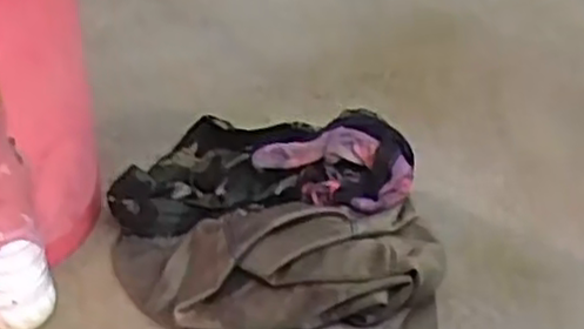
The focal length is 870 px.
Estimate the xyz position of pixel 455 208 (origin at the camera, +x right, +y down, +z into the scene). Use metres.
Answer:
(0.168, 0.046, 0.905)

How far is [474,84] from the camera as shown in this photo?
1096 millimetres

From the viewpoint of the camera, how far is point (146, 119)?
42.39 inches

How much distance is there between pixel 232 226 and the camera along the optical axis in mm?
788

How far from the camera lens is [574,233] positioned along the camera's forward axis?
87.2 cm

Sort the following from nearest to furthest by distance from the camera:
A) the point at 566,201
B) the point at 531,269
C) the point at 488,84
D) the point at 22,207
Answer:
the point at 22,207 < the point at 531,269 < the point at 566,201 < the point at 488,84

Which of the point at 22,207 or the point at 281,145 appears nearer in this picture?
the point at 22,207

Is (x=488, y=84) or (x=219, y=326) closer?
(x=219, y=326)

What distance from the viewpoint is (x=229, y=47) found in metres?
1.172

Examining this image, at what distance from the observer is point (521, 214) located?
889 millimetres

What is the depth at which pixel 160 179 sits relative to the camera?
90.9 centimetres

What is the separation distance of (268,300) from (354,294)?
2.92 inches

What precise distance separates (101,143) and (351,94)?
35.6 centimetres

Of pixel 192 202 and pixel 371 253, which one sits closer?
pixel 371 253

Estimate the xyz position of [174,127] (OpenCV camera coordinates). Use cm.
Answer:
(-14.6, -4.6, 107.2)

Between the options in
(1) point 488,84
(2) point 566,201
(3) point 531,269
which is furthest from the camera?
(1) point 488,84

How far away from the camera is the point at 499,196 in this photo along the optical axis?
2.976ft

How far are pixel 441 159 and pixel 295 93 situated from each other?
21.7 cm

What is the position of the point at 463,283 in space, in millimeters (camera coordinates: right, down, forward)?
(159, 111, 816)

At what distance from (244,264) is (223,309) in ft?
0.145

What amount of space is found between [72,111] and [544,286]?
1.506 feet

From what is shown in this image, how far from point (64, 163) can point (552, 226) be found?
48.1 centimetres

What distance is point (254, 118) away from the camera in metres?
1.108
